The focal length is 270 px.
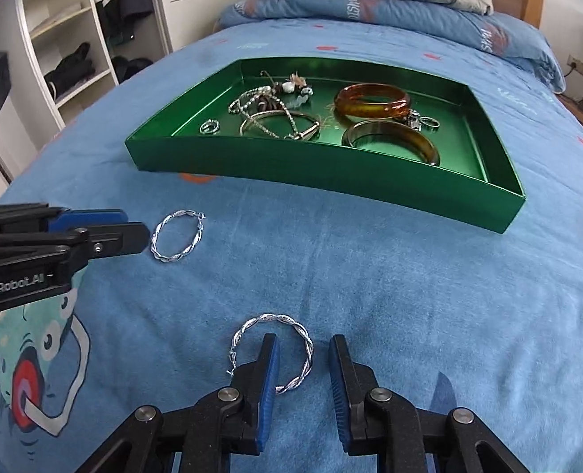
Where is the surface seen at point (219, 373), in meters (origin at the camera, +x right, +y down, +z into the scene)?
(-0.035, 0.063, 0.113)

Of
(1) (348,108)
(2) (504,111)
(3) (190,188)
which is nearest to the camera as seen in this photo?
(3) (190,188)

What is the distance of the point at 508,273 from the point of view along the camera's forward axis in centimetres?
12.5

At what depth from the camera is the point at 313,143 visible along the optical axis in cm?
15.1

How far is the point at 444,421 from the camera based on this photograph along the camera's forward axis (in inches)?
2.17

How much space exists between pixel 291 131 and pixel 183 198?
0.345ft

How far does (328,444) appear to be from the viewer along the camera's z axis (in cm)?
8.8

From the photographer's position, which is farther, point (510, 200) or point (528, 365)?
point (510, 200)

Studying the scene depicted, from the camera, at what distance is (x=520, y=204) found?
4.81 inches

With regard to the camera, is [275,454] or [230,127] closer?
[275,454]

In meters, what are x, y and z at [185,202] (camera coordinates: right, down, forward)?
(-0.075, -0.025, 0.184)

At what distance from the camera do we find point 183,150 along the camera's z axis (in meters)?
0.186

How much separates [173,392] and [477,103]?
34.4 cm

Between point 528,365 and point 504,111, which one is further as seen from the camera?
point 504,111

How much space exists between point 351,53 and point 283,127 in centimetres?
33.5

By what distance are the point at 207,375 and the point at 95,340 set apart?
8.5 centimetres

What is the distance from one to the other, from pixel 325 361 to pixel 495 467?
85mm

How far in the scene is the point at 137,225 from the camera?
0.142 metres

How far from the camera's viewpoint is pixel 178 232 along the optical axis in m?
0.168

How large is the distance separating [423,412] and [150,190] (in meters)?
0.224

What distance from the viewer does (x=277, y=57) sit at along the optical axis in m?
0.304

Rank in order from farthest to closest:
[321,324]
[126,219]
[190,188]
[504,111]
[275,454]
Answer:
1. [504,111]
2. [190,188]
3. [126,219]
4. [321,324]
5. [275,454]

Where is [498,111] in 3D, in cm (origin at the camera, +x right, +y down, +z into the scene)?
(29.7, -19.9, 28.8)
